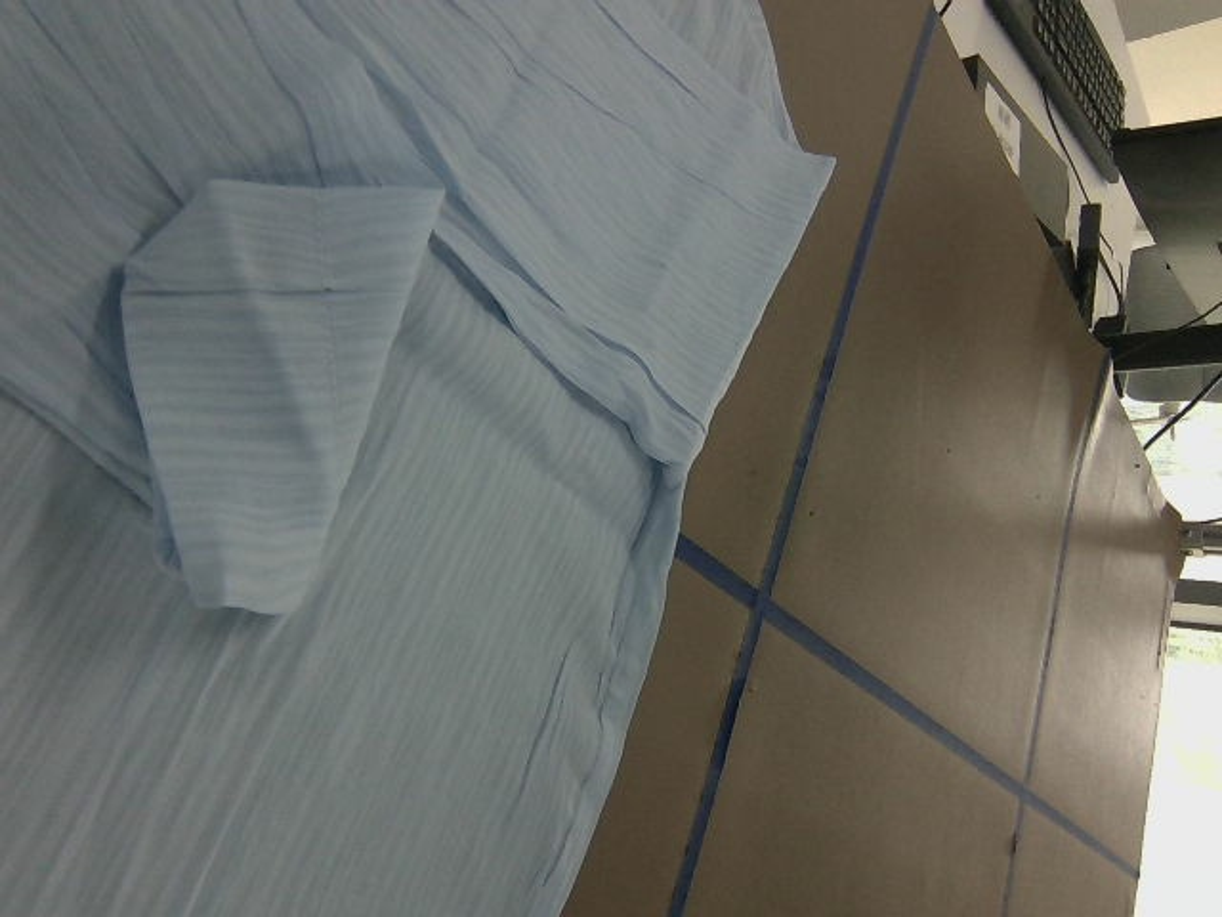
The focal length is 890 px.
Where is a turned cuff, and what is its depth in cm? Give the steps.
Location: (268, 383)
Edge pixels: (175, 553), (299, 188)
Apparent span = √((299 - 175)² + (553 - 188)²) = 385 px
Physical span ≈ 10.3 cm
Depth = focal length × physical span / apparent span = 890 × 10.3 / 385 = 23.8 cm
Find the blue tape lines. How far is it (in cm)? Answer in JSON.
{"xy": [764, 595], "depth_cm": 41.7}
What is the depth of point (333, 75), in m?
0.251
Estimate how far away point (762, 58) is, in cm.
41.1
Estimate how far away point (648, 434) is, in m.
0.340
